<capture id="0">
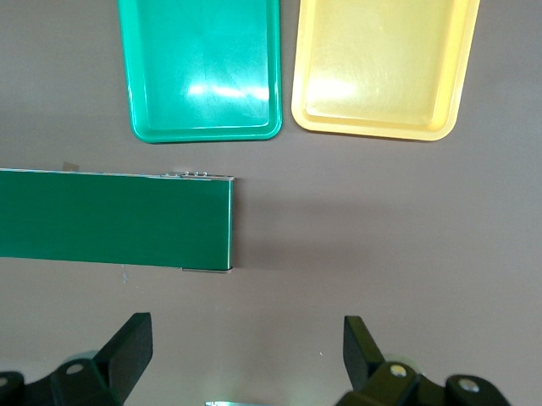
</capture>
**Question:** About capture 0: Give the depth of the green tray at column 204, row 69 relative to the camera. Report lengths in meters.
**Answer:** 0.546 m.

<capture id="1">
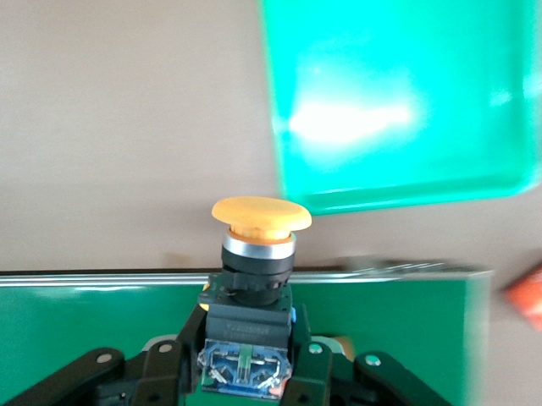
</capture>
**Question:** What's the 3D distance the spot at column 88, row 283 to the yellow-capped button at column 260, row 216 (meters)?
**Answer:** 0.262 m.

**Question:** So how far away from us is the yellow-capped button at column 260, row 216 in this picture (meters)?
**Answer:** 0.125 m.

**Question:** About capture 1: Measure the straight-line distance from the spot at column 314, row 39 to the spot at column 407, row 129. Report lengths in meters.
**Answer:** 0.135 m.

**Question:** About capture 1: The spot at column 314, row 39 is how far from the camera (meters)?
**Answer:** 0.335 m.

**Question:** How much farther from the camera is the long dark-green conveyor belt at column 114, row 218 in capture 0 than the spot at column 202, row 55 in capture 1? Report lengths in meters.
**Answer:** 0.185 m.

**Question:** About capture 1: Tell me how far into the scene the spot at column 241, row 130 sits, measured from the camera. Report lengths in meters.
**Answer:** 0.353 m.

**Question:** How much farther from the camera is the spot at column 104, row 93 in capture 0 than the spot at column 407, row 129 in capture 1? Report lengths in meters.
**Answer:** 0.220 m.

